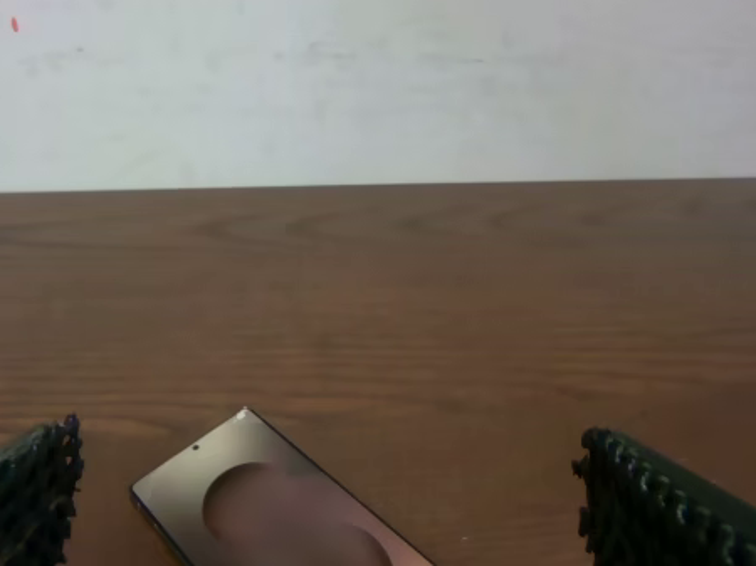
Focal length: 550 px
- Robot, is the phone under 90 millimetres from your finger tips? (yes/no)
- No.
